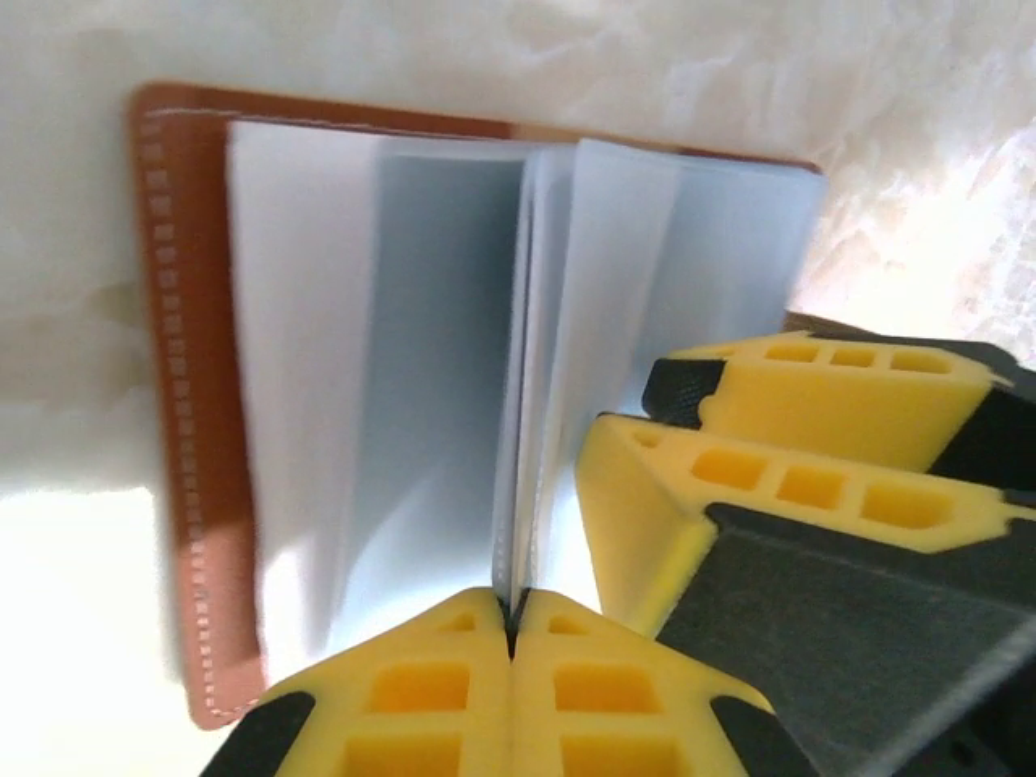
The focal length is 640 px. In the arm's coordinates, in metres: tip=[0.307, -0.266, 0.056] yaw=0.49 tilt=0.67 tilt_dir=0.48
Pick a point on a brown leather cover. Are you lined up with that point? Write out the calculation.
Brown leather cover: at (178, 120)
Where the gripper would land if lowered vertically: (383, 500)
Offset right in the image ≈ -0.021 m
Offset up in the image ≈ 0.068 m
Image right, in the arm's axes = (cos(yaw), sin(yaw)) = (cos(0.49), sin(0.49)) = (0.882, 0.471)
Image up, in the arm's axes = (-sin(yaw), cos(yaw)) = (-0.471, 0.882)
Move = offset right × image right + offset up × image up = -0.021 × (0.882, 0.471) + 0.068 × (-0.471, 0.882) = (-0.051, 0.050) m
New position = tip + move = (0.307, -0.266) + (-0.051, 0.050) = (0.256, -0.216) m
Distance to move = √((-0.051)² + 0.050²) = 0.071 m
Lined up (within 0.02 m)? 0.071 ≥ 0.02, so no
